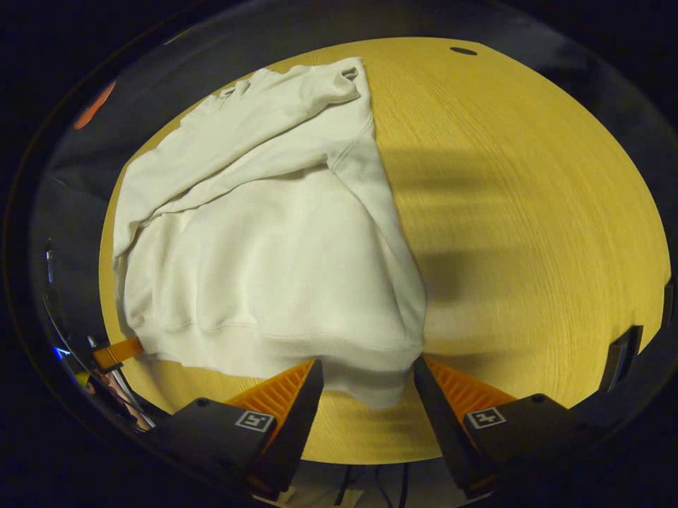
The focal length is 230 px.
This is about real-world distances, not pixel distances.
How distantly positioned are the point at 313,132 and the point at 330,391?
0.243 m

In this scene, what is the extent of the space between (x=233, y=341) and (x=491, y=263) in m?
0.210

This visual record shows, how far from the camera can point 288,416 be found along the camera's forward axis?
73mm

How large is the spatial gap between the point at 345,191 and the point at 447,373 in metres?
0.148

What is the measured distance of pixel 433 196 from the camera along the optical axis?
0.497ft

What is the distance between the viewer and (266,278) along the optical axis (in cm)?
16.1

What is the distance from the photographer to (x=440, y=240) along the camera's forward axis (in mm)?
144

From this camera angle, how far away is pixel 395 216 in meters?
0.146

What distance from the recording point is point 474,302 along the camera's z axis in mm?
128

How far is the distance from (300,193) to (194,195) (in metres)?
0.139

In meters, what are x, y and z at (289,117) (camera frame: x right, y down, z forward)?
(-0.058, -0.165, 0.198)

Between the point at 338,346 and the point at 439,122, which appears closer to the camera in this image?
the point at 338,346

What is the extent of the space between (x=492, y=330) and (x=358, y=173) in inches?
6.16

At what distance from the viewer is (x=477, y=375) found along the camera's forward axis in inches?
4.53

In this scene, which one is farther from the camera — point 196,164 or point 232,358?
point 196,164

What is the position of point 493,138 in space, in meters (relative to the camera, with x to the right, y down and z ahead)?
(0.138, -0.126, 0.148)

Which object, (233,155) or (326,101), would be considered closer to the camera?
(326,101)

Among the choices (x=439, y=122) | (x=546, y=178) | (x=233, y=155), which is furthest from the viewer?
(x=233, y=155)

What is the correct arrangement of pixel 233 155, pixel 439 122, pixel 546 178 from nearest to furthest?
pixel 546 178
pixel 439 122
pixel 233 155

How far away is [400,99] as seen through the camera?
0.607ft

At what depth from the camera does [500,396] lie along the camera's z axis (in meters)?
0.064

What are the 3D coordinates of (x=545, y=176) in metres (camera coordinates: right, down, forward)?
(0.181, -0.084, 0.127)

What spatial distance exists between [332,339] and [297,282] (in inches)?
1.93
